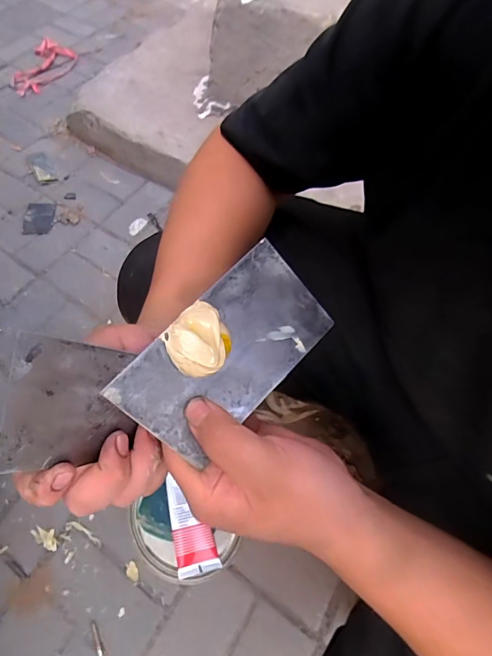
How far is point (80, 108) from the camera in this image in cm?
99.3

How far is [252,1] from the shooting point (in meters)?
0.801

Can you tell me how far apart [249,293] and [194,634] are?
0.610 metres

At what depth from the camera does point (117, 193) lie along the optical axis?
3.242ft

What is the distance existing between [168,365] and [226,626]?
0.590 meters

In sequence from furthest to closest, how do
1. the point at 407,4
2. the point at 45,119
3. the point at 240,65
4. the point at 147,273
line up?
the point at 45,119
the point at 240,65
the point at 147,273
the point at 407,4

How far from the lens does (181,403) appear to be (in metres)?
0.247

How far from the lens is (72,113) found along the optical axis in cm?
103.3

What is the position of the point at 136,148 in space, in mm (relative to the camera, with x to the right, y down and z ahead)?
(-279, -460, 959)

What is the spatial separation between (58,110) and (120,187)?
0.420 metres

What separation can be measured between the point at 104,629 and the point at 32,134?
1183mm

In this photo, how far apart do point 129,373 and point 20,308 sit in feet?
2.330

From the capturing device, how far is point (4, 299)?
0.804 m

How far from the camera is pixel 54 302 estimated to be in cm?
83.0

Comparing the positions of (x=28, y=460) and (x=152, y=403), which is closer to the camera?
(x=28, y=460)

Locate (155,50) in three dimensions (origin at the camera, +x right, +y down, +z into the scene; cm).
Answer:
(-27.2, -84.3, 111.7)

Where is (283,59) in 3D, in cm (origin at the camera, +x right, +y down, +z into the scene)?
(8.1, -60.0, 86.8)

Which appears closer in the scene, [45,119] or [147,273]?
[147,273]

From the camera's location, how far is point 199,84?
1.059 metres

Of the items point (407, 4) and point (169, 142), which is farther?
point (169, 142)

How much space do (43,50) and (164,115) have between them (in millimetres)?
673

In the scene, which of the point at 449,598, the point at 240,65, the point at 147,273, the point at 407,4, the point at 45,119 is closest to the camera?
the point at 407,4

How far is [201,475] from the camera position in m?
0.244
